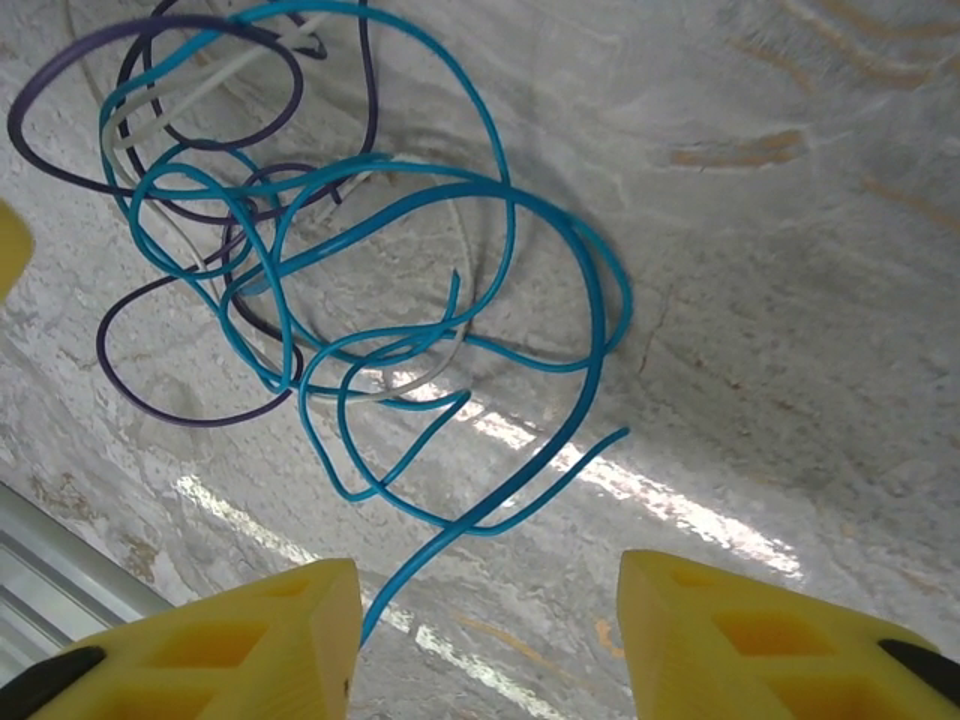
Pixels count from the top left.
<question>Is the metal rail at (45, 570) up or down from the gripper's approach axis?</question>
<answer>down</answer>
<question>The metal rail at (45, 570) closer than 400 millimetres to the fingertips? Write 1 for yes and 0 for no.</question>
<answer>1</answer>
